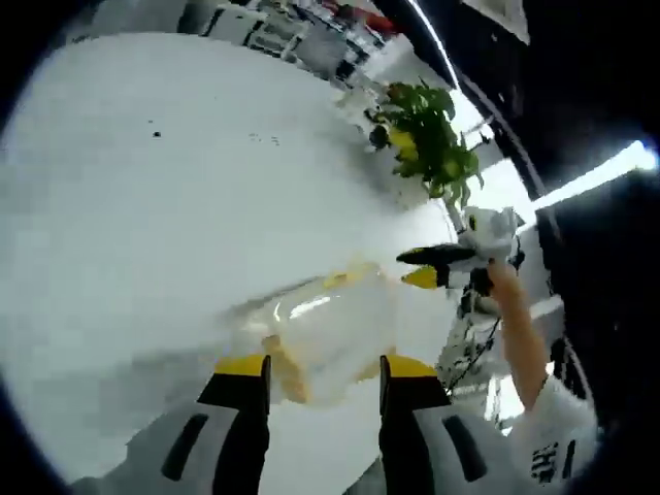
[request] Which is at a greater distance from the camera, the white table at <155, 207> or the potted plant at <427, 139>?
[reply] potted plant
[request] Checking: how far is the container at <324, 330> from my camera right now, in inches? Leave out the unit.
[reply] 11.0
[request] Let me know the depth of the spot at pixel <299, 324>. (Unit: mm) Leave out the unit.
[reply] 254
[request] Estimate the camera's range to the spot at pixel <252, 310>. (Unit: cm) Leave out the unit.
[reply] 21.5
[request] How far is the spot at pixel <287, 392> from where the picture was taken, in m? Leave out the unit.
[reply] 0.207
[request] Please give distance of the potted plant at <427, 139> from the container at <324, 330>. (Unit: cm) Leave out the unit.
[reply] 49.6
